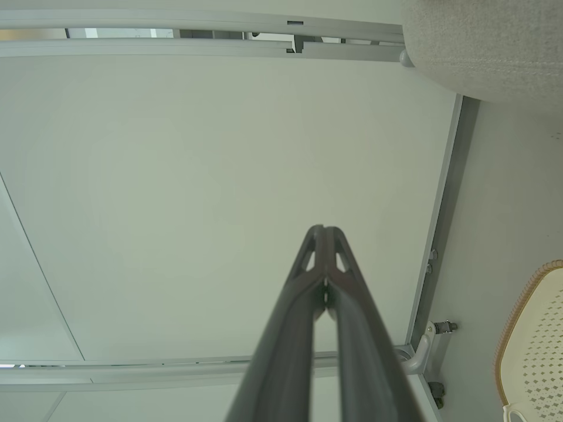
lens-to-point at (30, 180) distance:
80cm
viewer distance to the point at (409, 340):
102cm
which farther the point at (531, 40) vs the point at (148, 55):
the point at (148, 55)
